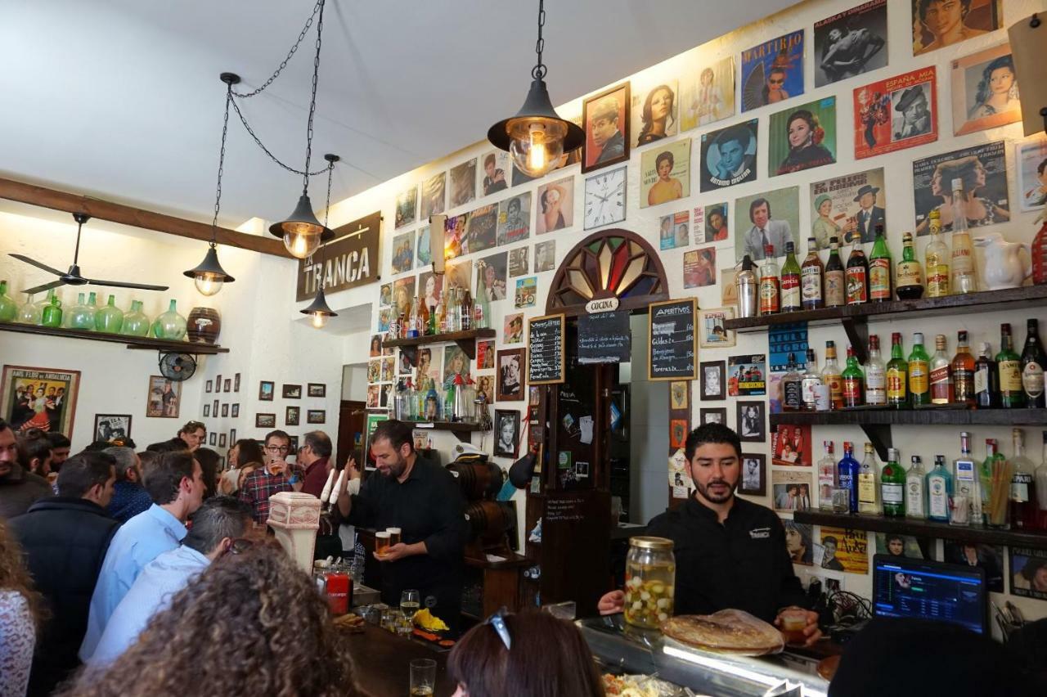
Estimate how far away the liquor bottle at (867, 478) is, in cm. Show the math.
Opposite edges: (867, 442), (870, 514)
True size ≈ 33.7 cm
Size in pixels = sqrt((870 - 867)^2 + (514 - 442)^2) = 72 px
Focal length ≈ 680 px
Distance = focal length * true size / size in pixels = 680 * 33.7 / 72 = 318.3 cm
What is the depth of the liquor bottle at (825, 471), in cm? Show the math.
Opposite edges: (826, 441), (826, 510)
True size ≈ 33.8 cm
Size in pixels = 510 - 441 = 69 px
Distance = focal length * true size / size in pixels = 680 * 33.8 / 69 = 333.1 cm
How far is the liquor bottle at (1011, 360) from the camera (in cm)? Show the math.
Opposite edges: (1004, 323), (1013, 407)
True size ≈ 34.1 cm
Size in pixels = sqrt((1013 - 1004)^2 + (407 - 323)^2) = 84 px
Distance = focal length * true size / size in pixels = 680 * 34.1 / 84 = 276.0 cm
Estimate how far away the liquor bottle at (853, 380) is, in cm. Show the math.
Opposite edges: (852, 348), (853, 407)
True size ≈ 27.8 cm
Size in pixels = sqrt((853 - 852)^2 + (407 - 348)^2) = 59 px
Distance = focal length * true size / size in pixels = 680 * 27.8 / 59 = 320.4 cm
